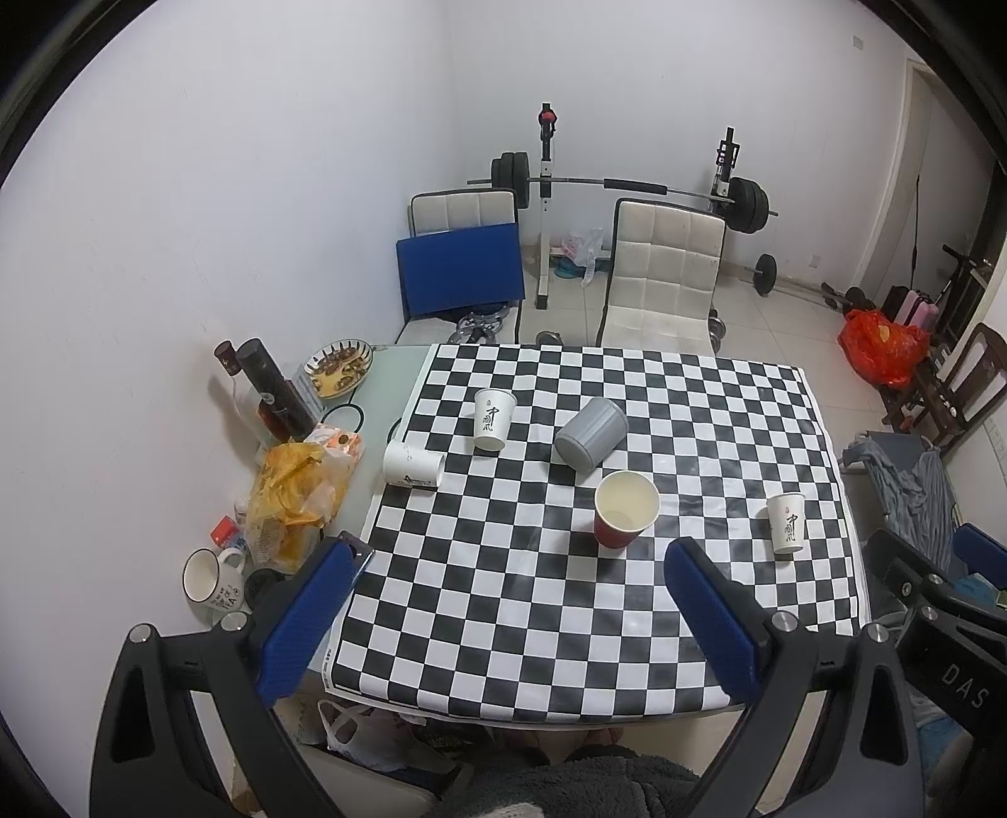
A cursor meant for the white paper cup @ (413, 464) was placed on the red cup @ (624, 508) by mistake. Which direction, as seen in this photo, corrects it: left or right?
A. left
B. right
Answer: A. left
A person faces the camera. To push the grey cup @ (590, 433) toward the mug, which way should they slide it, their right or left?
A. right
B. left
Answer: A. right
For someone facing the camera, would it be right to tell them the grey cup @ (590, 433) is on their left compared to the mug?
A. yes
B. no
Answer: A. yes
